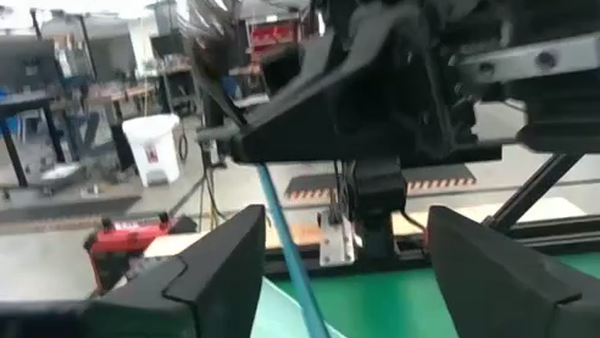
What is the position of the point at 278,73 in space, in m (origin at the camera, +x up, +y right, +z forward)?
(0.058, -0.013, 0.238)

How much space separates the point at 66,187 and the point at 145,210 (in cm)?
140.4

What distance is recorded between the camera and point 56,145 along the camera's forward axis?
4258 millimetres

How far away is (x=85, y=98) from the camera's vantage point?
416.4 cm

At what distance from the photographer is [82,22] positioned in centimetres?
456.0

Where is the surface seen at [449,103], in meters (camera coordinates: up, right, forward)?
(0.026, 0.058, 0.151)

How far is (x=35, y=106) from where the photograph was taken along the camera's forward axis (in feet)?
12.322

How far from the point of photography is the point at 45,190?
13.243ft

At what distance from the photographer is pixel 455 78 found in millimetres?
148

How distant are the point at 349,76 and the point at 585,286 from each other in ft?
0.334

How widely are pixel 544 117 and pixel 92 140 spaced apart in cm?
487.4

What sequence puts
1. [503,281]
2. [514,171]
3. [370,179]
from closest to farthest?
[503,281] → [370,179] → [514,171]

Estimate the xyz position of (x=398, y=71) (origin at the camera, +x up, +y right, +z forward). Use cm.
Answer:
(3.8, 3.9, 15.3)

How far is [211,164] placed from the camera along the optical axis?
3.515 feet

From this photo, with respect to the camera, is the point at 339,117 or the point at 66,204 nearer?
the point at 339,117

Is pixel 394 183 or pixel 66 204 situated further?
pixel 66 204

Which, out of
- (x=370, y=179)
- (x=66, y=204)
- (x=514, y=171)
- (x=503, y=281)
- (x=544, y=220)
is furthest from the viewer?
(x=66, y=204)

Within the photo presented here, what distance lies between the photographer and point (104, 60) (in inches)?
185.56

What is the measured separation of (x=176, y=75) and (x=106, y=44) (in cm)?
85.5

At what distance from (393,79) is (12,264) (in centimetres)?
324.5

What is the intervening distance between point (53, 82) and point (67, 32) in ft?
3.361

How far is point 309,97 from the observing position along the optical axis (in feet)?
0.462
